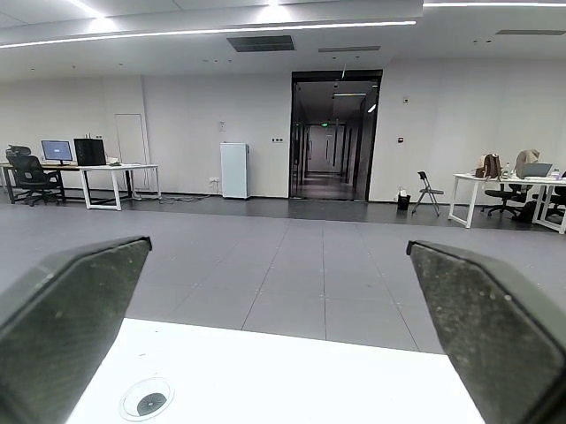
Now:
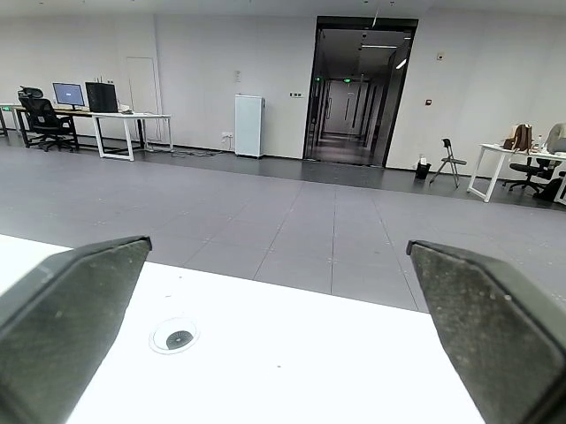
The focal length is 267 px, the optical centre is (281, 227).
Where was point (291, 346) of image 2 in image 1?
[271, 401]
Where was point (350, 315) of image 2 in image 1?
[333, 360]
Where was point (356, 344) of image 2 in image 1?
[340, 392]
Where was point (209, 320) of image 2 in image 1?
[185, 378]
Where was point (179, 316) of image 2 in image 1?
[152, 377]
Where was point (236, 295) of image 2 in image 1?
[215, 347]
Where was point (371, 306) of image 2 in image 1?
[355, 348]
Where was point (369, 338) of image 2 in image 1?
[352, 384]
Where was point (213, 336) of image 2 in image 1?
[188, 396]
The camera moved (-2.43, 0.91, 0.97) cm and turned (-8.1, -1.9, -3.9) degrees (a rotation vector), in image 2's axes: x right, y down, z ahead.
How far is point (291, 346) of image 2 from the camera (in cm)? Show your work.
In image 1: (271, 401)
Lens distortion: small
Without the rotation = (271, 401) rotated by (8.1, 1.9, 3.9) degrees = (271, 351)
Disparity in x = 271 - 291 = -20 px
Pixels from centre = 271 - 281 = -10 px
Depth = (focal length × move right - pixels from centre × move ahead) / disparity = (267 × (-2.43) - (-10) × 0.97) / (-20) = (-648.81 - (-9.7)) / (-20) = -639.11 / (-20) = 32.0 cm
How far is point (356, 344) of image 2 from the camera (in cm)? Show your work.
In image 1: (340, 392)
Lens distortion: small
Without the rotation = (340, 392) rotated by (8.1, 1.9, 3.9) degrees = (335, 348)
Disparity in x = 335 - 356 = -21 px
Pixels from centre = 335 - 281 = 54 px
Depth = (focal length × move right - pixels from centre × move ahead) / disparity = (267 × (-2.43) - 54 × 0.97) / (-21) = (-648.81 - 52.38) / (-21) = -701.19 / (-21) = 33.4 cm
